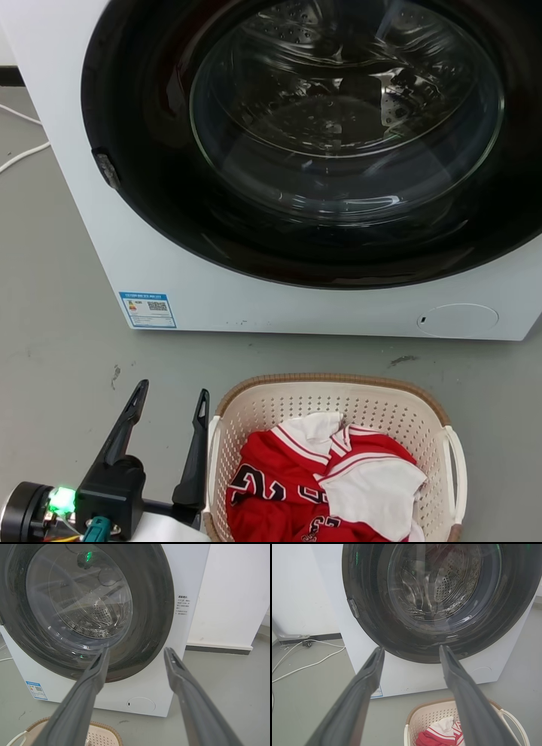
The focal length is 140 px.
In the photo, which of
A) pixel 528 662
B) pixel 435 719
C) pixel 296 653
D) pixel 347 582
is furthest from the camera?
pixel 296 653

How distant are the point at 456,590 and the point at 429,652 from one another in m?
0.215

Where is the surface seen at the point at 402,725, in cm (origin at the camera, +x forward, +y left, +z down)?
(55.6, 1.5, 31.6)

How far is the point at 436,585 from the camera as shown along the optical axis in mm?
411

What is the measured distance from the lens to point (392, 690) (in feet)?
2.003

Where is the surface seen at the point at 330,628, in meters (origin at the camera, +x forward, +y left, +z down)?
(1.092, 0.582, -0.129)

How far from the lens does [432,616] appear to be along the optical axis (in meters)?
0.468

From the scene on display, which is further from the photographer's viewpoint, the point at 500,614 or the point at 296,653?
the point at 296,653

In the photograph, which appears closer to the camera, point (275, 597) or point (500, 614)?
point (500, 614)

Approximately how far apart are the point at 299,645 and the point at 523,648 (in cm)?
159.2

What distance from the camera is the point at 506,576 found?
0.337 metres

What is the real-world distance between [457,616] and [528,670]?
0.589 meters

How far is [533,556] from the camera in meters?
0.295

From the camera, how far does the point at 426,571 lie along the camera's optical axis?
381mm

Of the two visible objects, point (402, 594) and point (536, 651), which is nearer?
point (402, 594)

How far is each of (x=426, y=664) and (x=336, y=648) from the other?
76.0cm

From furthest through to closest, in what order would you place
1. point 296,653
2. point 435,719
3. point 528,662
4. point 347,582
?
point 296,653 → point 528,662 → point 435,719 → point 347,582

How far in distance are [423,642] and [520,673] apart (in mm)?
608

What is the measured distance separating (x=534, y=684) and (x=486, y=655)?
359 millimetres

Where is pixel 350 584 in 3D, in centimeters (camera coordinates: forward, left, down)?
(32.2, 12.7, -13.9)

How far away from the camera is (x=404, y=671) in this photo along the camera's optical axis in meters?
0.543

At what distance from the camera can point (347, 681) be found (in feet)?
2.530

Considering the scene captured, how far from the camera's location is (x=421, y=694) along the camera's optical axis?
66.1 cm
